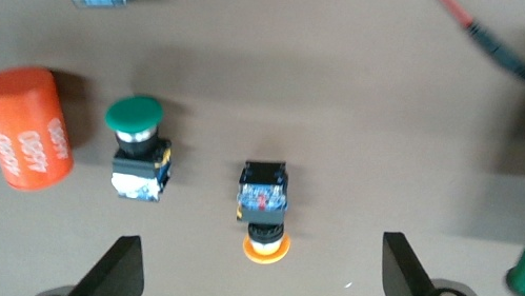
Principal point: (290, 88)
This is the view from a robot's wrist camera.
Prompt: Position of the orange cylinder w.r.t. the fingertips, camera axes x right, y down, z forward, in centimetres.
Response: (-17.0, -5.2, 10.5)

